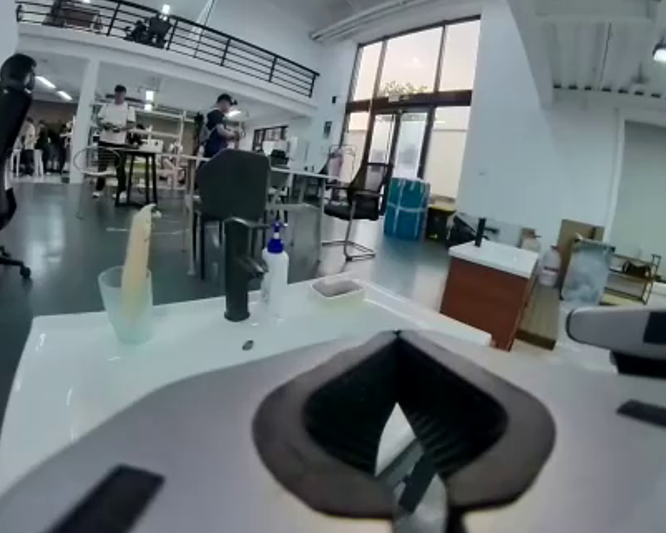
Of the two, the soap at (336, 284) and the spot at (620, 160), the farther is the spot at (620, 160).
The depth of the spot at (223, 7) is three hundred thirty-four centimetres.
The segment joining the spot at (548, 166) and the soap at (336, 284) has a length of three hundred forty-two centimetres.
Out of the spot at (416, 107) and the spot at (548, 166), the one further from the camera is the spot at (416, 107).
